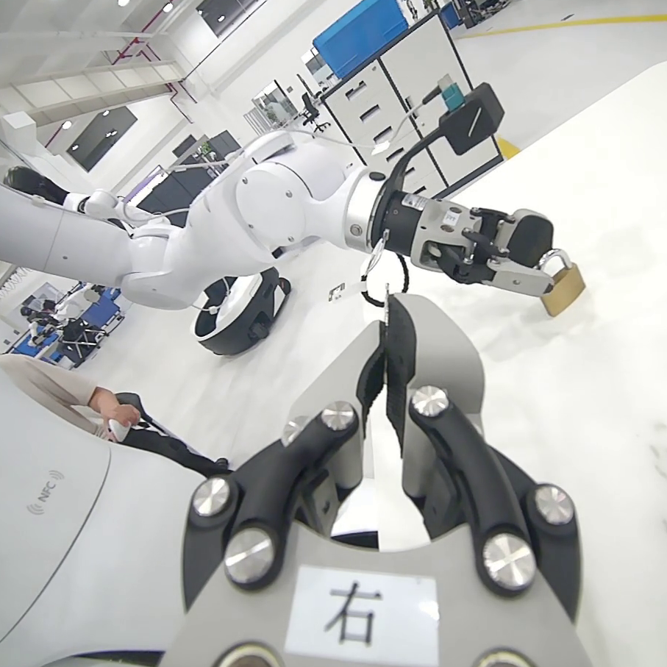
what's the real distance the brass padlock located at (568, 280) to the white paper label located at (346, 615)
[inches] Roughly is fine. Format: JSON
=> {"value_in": 13}
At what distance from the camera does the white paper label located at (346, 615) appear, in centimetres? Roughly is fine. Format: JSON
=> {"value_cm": 5}
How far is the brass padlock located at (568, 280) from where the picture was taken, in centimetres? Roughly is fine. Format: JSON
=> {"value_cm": 32}
